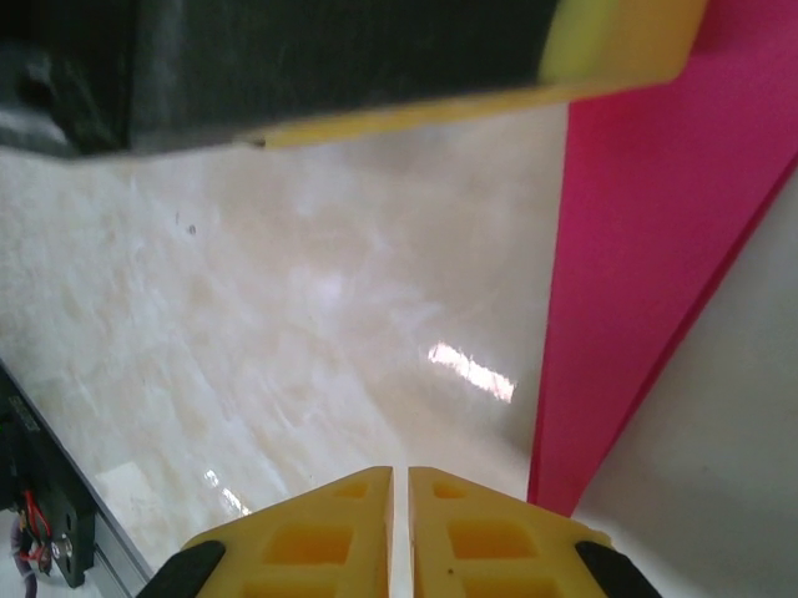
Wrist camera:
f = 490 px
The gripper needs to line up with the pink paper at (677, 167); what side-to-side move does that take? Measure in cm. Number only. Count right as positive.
4.3

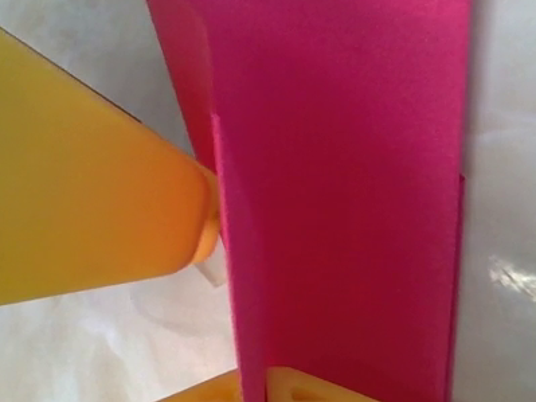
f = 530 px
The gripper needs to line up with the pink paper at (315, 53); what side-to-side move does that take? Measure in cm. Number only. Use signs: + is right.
1.0

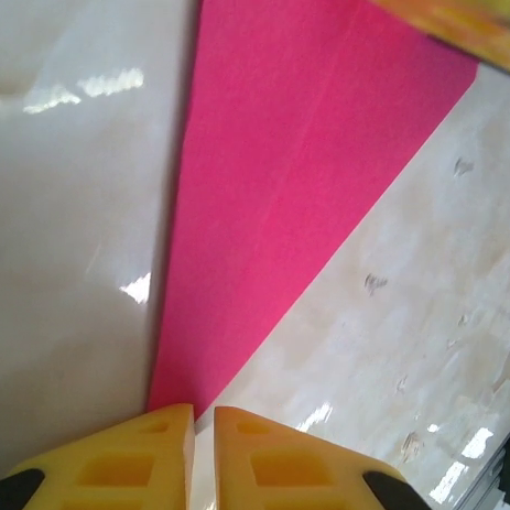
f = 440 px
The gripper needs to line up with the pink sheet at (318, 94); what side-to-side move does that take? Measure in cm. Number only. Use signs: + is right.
2.4

